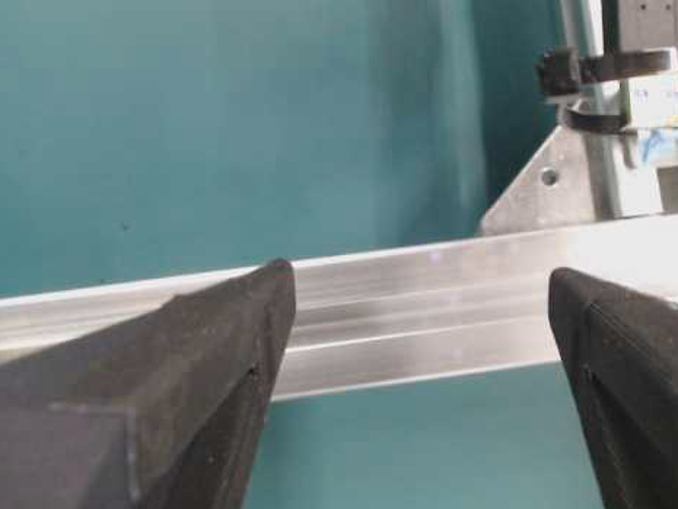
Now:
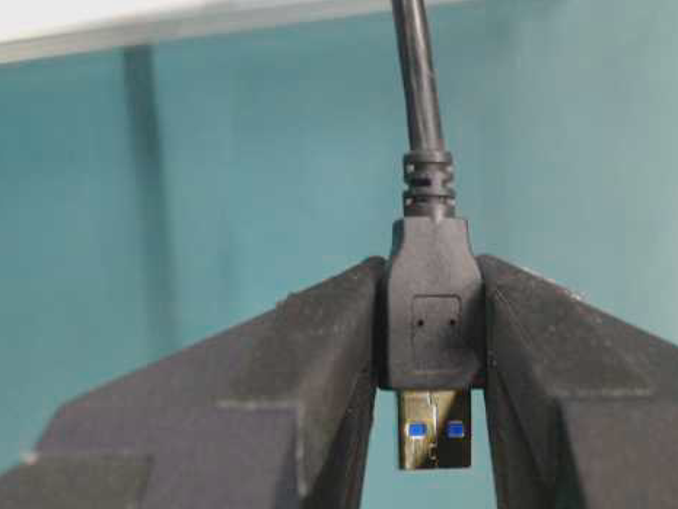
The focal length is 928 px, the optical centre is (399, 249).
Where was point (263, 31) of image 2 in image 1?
[415, 384]
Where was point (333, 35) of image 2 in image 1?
[483, 388]
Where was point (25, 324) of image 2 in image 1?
out of view
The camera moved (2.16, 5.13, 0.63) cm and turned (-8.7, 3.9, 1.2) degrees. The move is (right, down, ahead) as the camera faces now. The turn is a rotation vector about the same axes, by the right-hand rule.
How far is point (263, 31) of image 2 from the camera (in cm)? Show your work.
In image 1: (415, 384)
Lens distortion: small
With the camera's turn undone = (415, 384) rotated by (8.7, -3.9, -1.2) degrees = (353, 242)
Shift in y = 242 − 31 = 211 px
Pixels from centre = 242 − 249 = -7 px
Depth = (focal length × move down − pixels from centre × move ahead) ÷ shift = (928 × 5.13 − (-7) × 0.63) ÷ 211 = (4760.64 − (-4.41)) ÷ 211 = 4765.05 ÷ 211 = 22.6 cm
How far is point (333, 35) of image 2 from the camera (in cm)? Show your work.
In image 1: (483, 388)
Lens distortion: small
With the camera's turn undone = (483, 388) rotated by (8.7, -3.9, -1.2) degrees = (420, 245)
Shift in y = 245 − 35 = 210 px
Pixels from centre = 245 − 249 = -4 px
Depth = (focal length × move down − pixels from centre × move ahead) ÷ shift = (928 × 5.13 − (-4) × 0.63) ÷ 210 = (4760.64 − (-2.52)) ÷ 210 = 4763.16 ÷ 210 = 22.7 cm
